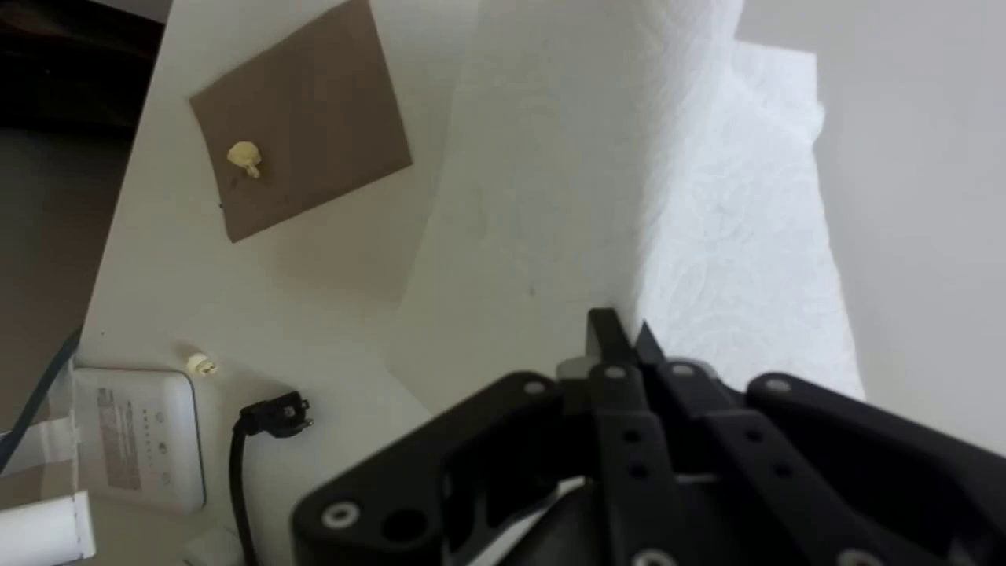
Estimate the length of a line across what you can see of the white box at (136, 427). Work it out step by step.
Real span ≈ 11.3 cm
Edges: (131, 370), (143, 503)
Span in the image = √((143 - 131)² + (503 - 370)²) = 134 px
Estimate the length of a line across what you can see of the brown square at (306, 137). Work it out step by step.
Real span ≈ 11.0 cm
Edges: (268, 49), (333, 199)
Span in the image = √((333 - 268)² + (199 - 49)²) = 163 px
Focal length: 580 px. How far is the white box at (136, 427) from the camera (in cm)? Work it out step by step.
Depth = focal length · real span / span in the image = 580 · 11.3 / 134 = 48.9 cm
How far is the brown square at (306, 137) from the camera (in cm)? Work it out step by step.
Depth = focal length · real span / span in the image = 580 · 11.0 / 163 = 39.1 cm
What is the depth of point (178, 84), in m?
0.422
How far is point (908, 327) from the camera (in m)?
0.228
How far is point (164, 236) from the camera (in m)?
0.447
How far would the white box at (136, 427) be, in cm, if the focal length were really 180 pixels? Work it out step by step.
Depth = focal length · real span / span in the image = 180 · 11.3 / 134 = 15.2 cm
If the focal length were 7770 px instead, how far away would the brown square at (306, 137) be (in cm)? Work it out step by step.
Depth = focal length · real span / span in the image = 7770 · 11.0 / 163 = 524.4 cm
